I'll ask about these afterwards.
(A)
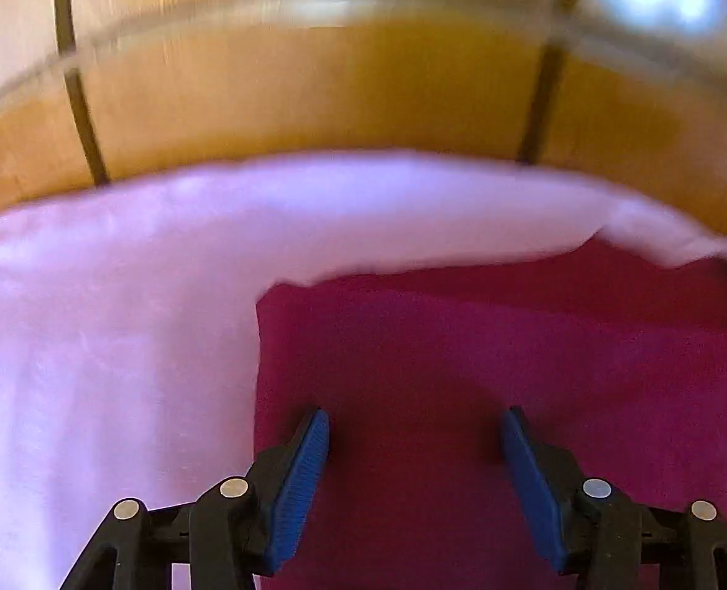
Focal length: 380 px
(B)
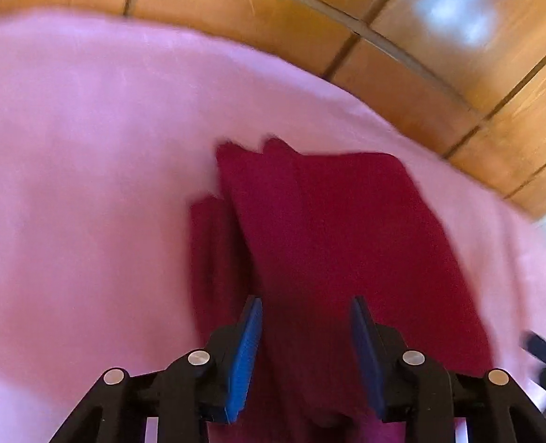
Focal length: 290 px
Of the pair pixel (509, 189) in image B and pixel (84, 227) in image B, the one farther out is pixel (509, 189) in image B.
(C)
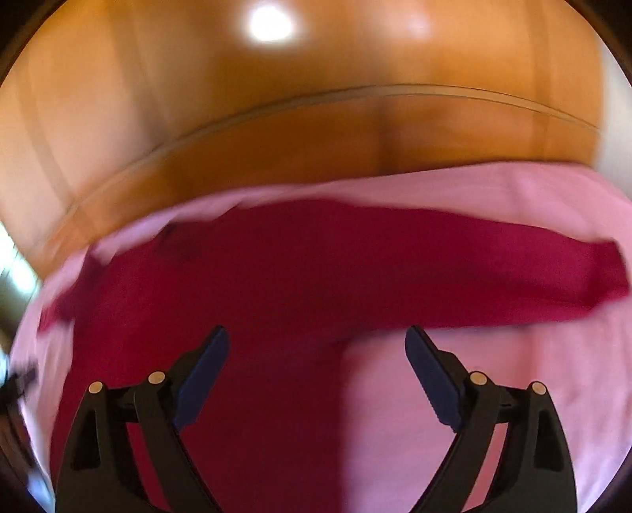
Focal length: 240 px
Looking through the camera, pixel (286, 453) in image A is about 91mm away.
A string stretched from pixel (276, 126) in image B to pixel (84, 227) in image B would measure 249mm.
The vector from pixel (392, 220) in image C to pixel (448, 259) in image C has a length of 78mm.
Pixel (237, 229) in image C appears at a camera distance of 300mm.
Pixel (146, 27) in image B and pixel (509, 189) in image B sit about 1073mm from each other.
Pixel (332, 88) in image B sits 481mm from the camera.
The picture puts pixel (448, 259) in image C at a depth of 230mm.
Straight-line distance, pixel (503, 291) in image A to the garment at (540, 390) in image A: 57mm.
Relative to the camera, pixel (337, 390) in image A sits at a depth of 129mm.
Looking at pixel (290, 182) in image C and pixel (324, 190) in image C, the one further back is pixel (290, 182) in image C.
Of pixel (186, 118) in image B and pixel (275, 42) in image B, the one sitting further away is pixel (275, 42) in image B.
